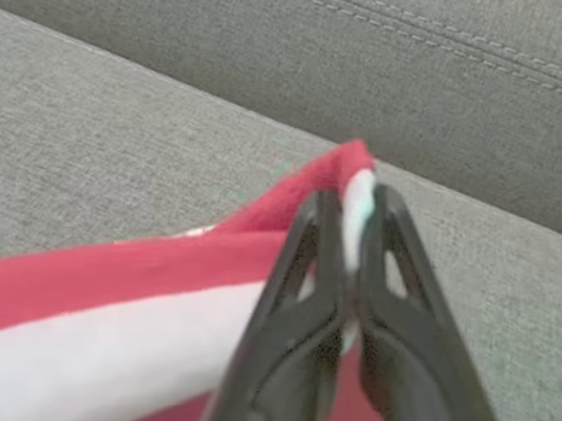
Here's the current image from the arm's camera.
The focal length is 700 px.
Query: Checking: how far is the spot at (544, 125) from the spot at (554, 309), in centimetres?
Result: 13.1cm
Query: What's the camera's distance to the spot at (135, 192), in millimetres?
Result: 189mm
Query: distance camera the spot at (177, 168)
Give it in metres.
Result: 0.196m
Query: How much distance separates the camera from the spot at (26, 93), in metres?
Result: 0.207m
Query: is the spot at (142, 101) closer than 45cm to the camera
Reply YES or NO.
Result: YES
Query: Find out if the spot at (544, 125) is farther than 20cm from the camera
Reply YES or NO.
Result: YES
